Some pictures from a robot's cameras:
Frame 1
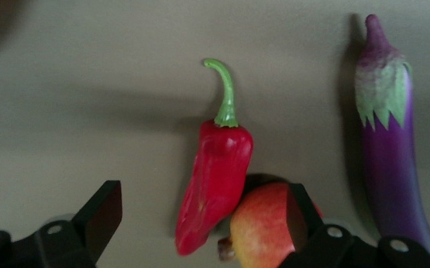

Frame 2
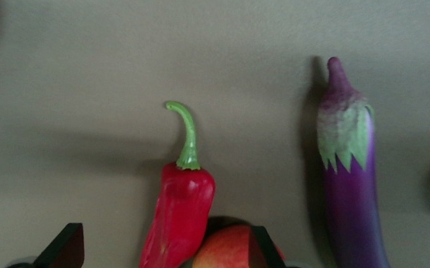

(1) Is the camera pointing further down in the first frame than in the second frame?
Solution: Yes.
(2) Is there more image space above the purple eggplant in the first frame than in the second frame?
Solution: No.
